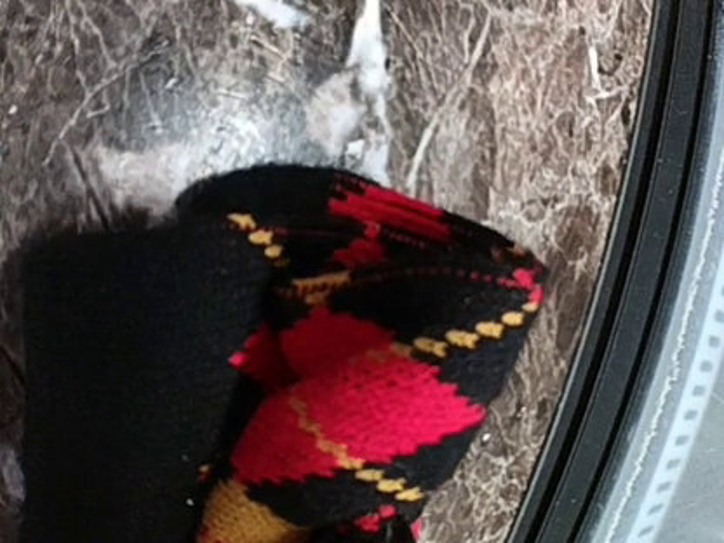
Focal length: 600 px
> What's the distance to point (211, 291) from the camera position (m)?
about 0.078 metres
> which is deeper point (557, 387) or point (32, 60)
point (557, 387)
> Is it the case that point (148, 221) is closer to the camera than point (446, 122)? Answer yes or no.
yes
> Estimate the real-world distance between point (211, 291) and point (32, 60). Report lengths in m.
about 0.042 metres
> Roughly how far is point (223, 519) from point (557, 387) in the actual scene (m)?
about 0.107 metres
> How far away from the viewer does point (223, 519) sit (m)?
about 0.086 metres
